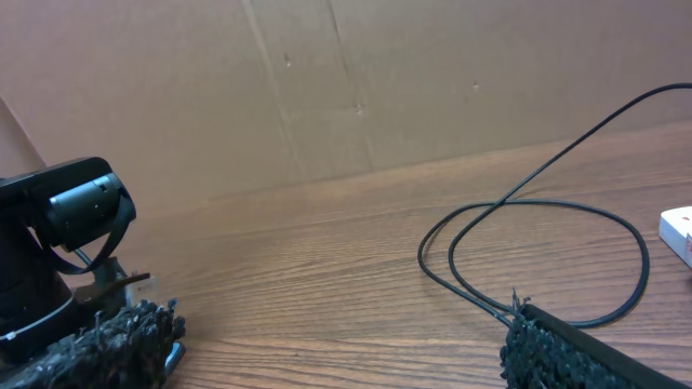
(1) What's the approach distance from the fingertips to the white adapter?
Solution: approx. 19.3 cm
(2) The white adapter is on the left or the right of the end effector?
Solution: right
